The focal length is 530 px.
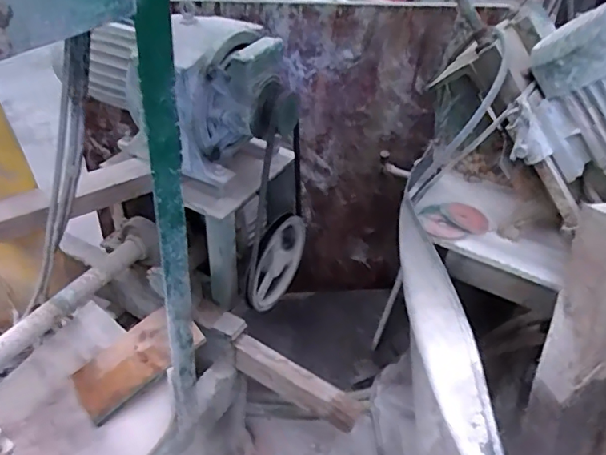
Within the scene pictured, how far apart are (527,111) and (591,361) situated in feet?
1.271

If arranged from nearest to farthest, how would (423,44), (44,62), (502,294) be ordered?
1. (502,294)
2. (423,44)
3. (44,62)

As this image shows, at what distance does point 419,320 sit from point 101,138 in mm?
842

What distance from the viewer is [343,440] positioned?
4.538 ft

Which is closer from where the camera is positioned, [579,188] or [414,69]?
[579,188]

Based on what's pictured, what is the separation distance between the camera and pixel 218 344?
1.032 m

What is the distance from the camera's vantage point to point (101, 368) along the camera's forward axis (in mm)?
990

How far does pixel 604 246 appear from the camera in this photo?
763 mm

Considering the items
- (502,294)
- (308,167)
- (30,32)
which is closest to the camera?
(30,32)

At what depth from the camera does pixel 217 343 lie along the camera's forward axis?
103.0 cm

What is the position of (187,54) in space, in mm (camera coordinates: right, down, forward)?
(-181, -272, 817)

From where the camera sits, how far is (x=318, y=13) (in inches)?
42.75

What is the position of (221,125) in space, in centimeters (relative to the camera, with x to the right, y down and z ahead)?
(-13.6, -17.0, 86.7)

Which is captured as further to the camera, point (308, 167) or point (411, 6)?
point (308, 167)

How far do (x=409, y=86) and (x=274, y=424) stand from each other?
3.083ft

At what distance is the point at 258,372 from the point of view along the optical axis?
39.26 inches

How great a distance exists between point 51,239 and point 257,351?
443mm

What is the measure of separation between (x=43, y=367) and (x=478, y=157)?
96.6 centimetres

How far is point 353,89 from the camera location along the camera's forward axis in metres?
1.234

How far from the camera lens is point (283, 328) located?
172.3cm

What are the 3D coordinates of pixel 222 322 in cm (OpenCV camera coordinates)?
(-15.8, 18.5, 101.8)

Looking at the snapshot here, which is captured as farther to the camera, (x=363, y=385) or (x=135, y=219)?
(x=363, y=385)

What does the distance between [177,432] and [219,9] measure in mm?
821
